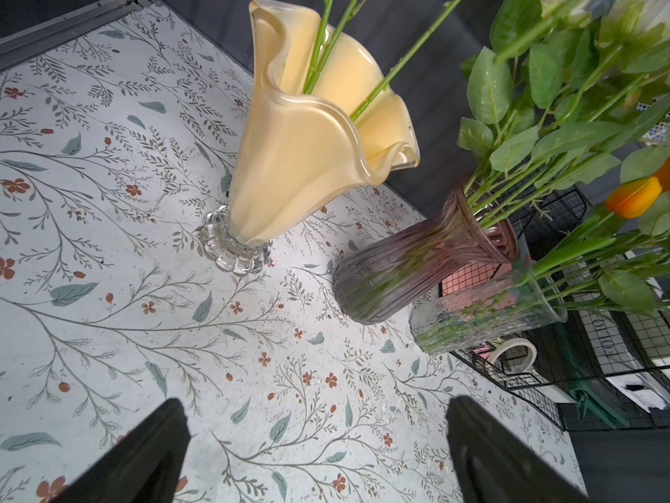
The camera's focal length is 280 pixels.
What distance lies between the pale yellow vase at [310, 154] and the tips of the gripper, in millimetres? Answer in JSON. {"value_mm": 144}
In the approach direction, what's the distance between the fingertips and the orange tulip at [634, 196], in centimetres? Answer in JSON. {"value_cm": 23.9}
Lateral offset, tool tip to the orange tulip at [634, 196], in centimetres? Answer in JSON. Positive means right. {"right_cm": 35.2}
